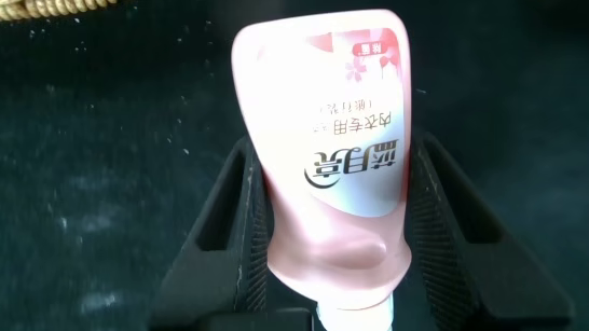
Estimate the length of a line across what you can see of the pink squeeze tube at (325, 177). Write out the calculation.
Real span ≈ 4.4 cm
Opposite edges: (266, 182), (407, 171)
Span in pixels = √((407 - 266)² + (182 - 171)²) = 141 px
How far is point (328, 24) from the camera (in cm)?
9.3
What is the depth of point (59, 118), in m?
0.122
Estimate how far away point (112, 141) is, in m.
0.126
